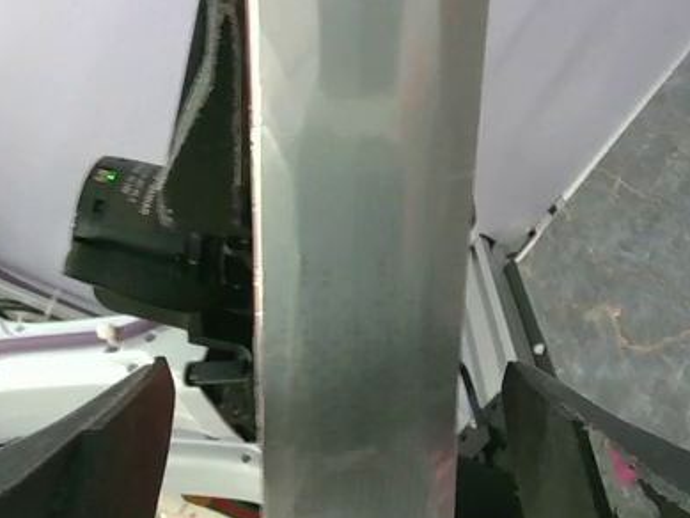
<question>please estimate depth for the spot at [470, 330]</question>
<answer>63.8 centimetres.</answer>
<question>Looking at this photo, what's the depth of the spot at [2, 57]?</question>
<answer>60.9 centimetres.</answer>
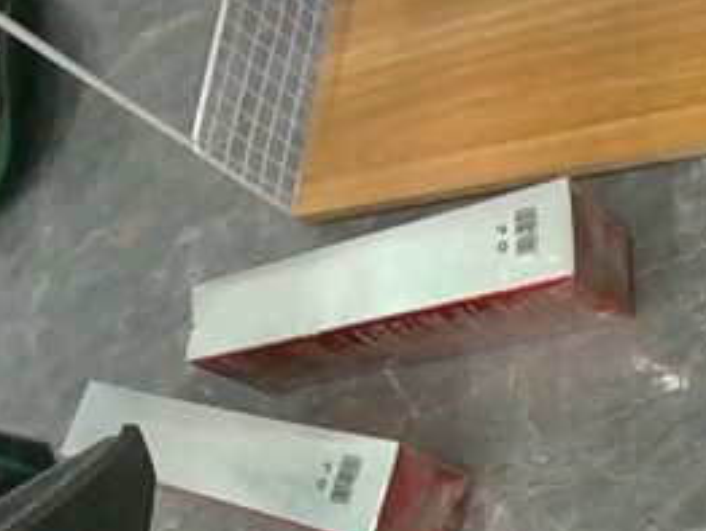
<question>please estimate depth for the spot at [254, 483]</question>
<answer>42.6 centimetres.</answer>
<question>Looking at this photo, what's the depth of the spot at [200, 144]?</question>
<answer>50.1 centimetres.</answer>
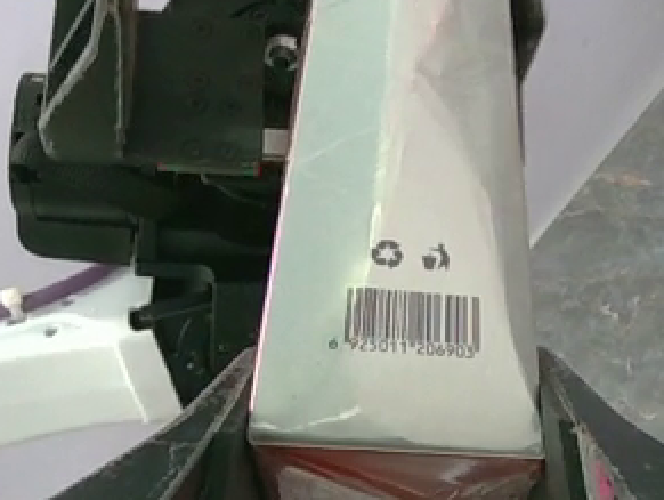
<question>please estimate depth for the spot at [106, 154]</question>
<answer>26.7 centimetres.</answer>
<question>Looking at this photo, what's the depth of the spot at [131, 261]?</question>
<answer>36.8 centimetres.</answer>
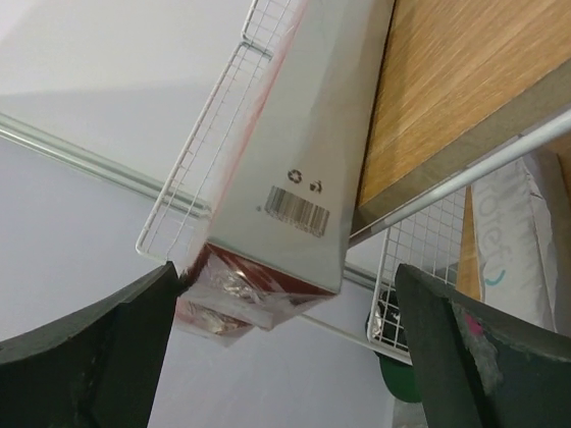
<question>please estimate depth for the spot at [53, 246]</question>
<answer>67.4 centimetres.</answer>
<question>Looking at this photo, what's the depth of the spot at [270, 421]?</question>
<answer>69.2 centimetres.</answer>
